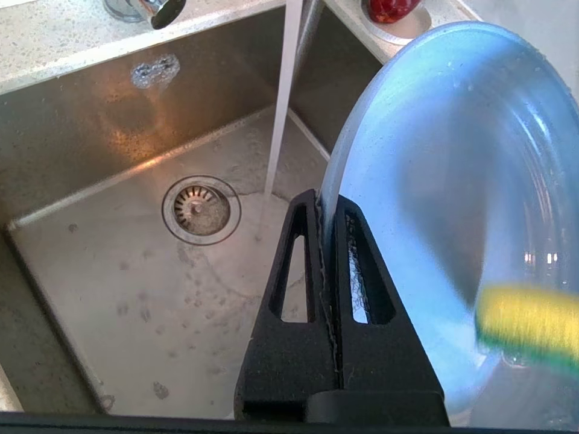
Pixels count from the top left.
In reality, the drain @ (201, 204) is 108 mm wide.
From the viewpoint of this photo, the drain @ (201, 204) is 560 mm away.
